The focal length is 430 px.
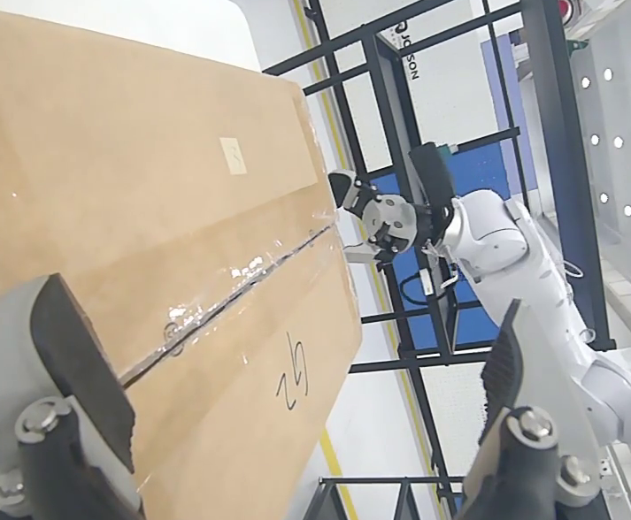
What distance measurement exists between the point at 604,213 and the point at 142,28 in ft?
21.186

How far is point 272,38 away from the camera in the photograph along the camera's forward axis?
2371 millimetres

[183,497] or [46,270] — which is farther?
[183,497]

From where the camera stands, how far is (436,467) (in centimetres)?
350.9

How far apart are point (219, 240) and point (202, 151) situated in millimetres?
45

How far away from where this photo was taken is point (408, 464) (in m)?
2.962

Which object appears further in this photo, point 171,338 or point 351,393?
point 351,393

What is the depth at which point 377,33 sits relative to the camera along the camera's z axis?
0.913m

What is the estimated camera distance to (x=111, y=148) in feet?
0.512

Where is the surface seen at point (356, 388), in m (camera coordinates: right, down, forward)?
(0.239, 0.755, 2.453)

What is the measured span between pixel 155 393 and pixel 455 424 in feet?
12.209

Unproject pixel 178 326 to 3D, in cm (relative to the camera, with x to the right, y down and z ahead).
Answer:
(-5.6, 2.7, 17.0)

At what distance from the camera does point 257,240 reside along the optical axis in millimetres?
245

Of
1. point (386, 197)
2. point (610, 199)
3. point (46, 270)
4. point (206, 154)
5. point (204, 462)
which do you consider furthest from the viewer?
point (610, 199)

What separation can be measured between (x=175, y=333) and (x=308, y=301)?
14.4cm

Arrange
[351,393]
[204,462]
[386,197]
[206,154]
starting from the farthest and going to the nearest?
[351,393]
[386,197]
[206,154]
[204,462]

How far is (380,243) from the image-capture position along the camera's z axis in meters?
0.539

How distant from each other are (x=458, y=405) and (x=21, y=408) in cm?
367.1

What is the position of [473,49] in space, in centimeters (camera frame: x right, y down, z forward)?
(98.3, -130.8, 269.9)

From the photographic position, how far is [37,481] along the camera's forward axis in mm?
67

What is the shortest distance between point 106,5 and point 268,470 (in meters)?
0.425

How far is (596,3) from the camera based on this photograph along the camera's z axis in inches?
175.77
